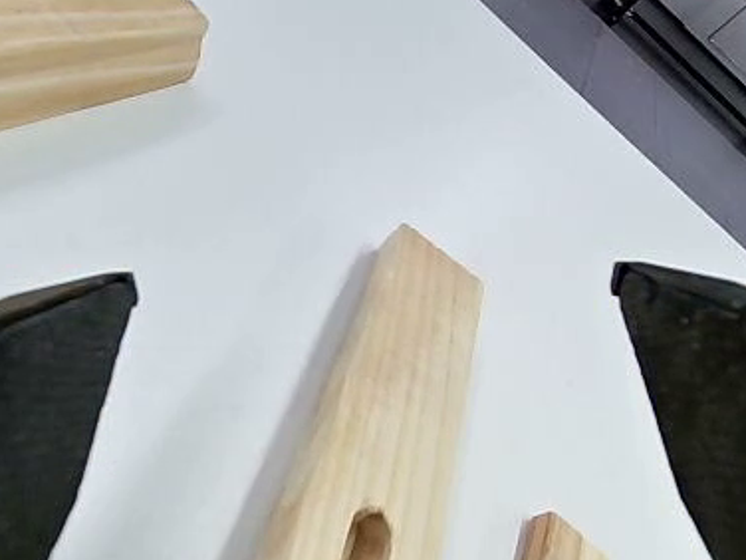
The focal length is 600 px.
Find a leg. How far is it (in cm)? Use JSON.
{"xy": [385, 469], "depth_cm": 14.0}
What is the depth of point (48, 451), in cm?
7.5
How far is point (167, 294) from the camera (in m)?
0.16
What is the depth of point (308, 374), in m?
0.17
